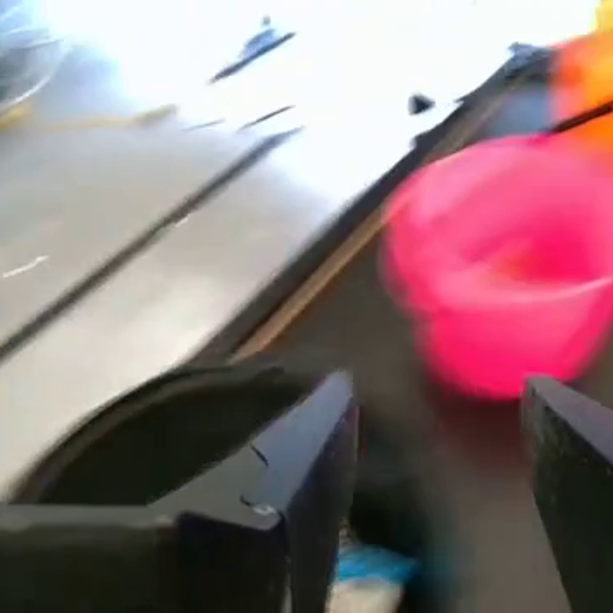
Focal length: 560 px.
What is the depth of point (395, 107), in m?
2.418
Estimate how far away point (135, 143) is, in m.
2.385
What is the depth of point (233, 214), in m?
1.997
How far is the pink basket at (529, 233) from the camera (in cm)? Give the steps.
Real size ~ 18.1 cm
Opposite edges: (431, 366), (583, 144)
Apparent size = sqrt((583 - 431)**2 + (366 - 144)**2) = 269 px
Depth = focal length * real size / apparent size = 560 * 18.1 / 269 = 37.7 cm
